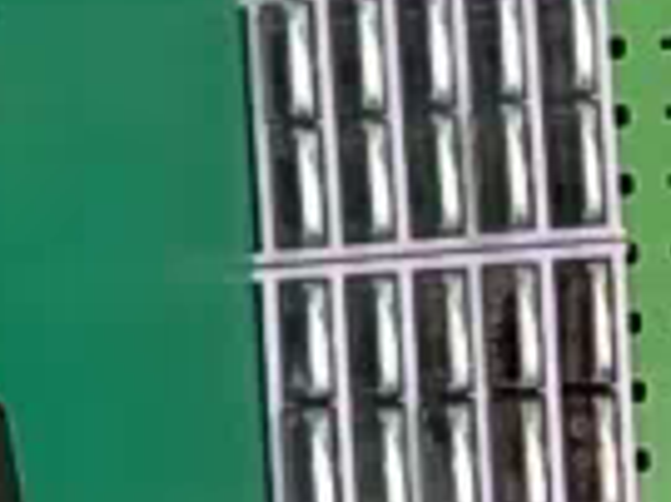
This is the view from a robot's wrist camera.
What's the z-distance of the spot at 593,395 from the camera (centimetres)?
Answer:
Around 61.2 centimeters.
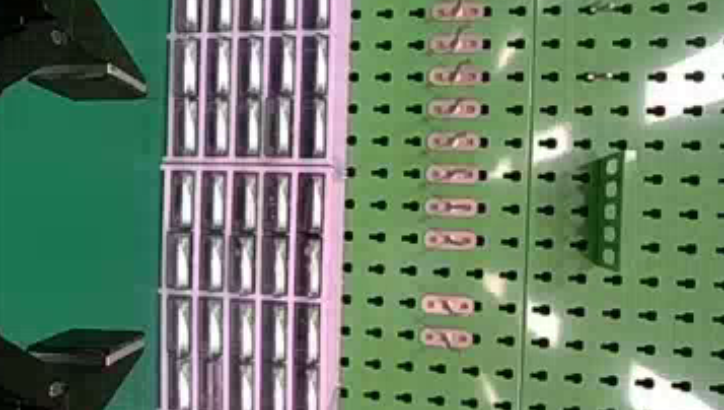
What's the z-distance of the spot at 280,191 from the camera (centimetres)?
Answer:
Around 53.6 centimeters.
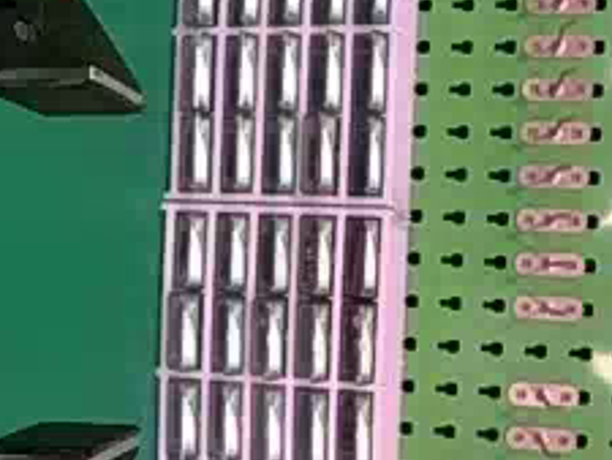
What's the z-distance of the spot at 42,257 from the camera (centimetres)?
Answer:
Around 46.1 centimeters.
